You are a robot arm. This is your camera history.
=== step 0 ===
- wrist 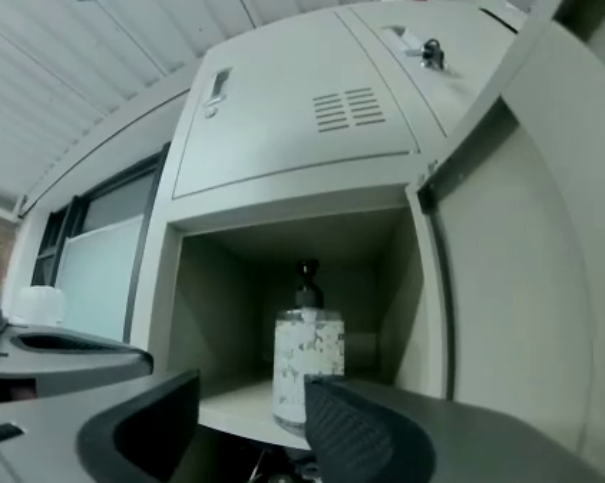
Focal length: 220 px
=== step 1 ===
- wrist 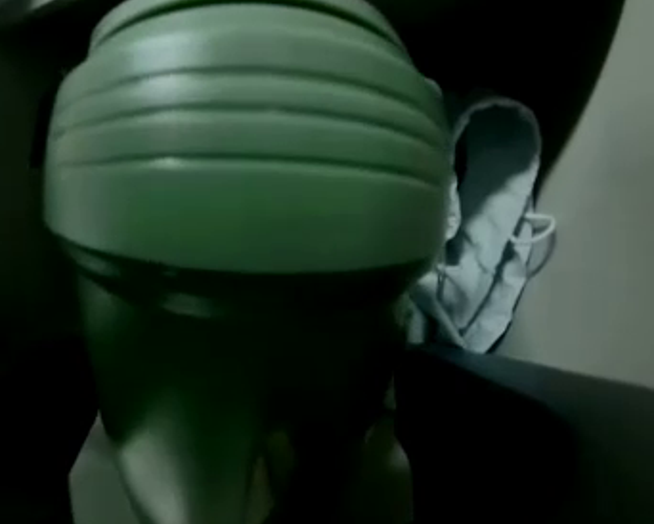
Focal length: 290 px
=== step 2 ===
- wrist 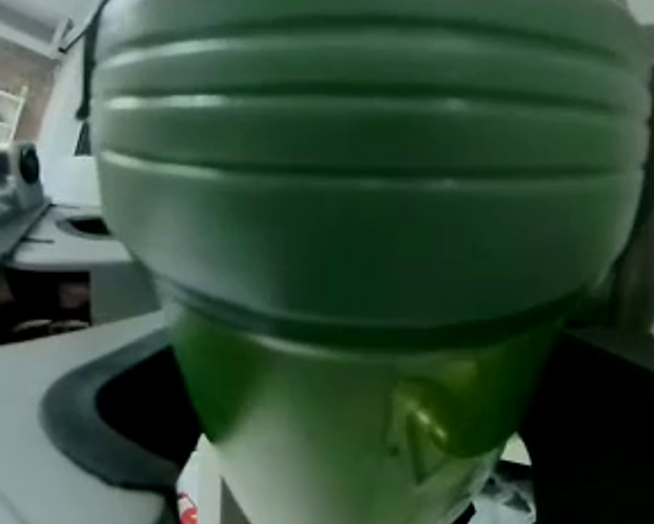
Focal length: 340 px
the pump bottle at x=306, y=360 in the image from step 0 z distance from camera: 18 centimetres
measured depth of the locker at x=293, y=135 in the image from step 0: 22 centimetres
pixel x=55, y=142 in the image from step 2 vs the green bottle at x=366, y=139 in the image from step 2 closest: The green bottle at x=366, y=139 in the image from step 2
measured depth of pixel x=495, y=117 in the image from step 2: 4 centimetres
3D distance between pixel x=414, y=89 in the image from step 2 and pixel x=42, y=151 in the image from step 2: 429 centimetres
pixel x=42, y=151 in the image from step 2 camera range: 296 centimetres
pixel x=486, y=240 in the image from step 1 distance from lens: 16 centimetres
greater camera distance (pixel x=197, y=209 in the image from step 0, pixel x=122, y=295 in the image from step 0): Pixel x=122, y=295 in the image from step 0
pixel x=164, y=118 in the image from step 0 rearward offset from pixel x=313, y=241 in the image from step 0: 89 centimetres
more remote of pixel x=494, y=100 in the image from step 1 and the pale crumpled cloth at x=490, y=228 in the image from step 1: The pale crumpled cloth at x=490, y=228 in the image from step 1
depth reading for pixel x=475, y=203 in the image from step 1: 16 centimetres
